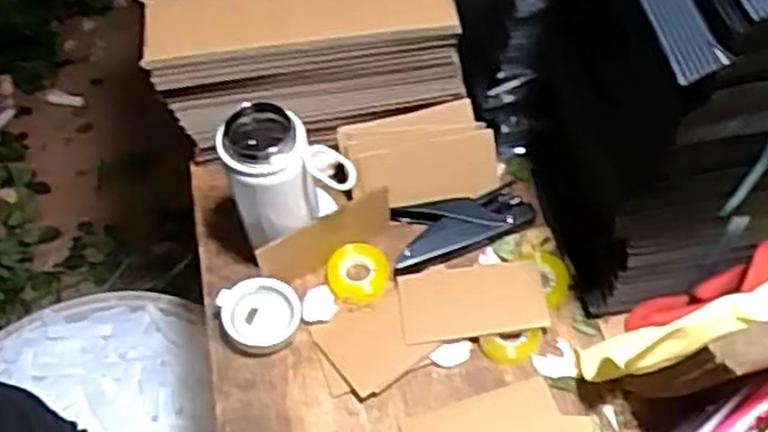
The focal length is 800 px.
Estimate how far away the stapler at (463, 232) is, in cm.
80.8
